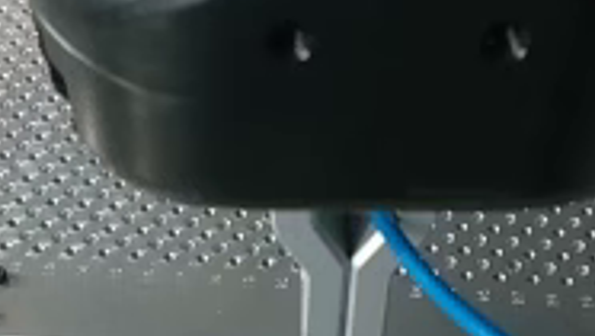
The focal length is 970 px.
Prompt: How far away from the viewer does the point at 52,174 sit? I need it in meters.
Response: 0.632 meters.

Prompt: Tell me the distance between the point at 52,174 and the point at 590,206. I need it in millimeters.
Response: 347 millimeters.

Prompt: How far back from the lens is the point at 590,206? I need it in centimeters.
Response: 63.1 centimeters.

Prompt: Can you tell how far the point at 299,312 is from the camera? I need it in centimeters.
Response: 55.6 centimeters.

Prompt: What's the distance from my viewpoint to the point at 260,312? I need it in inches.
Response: 21.9 inches.

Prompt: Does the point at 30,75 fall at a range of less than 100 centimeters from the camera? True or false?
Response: True.

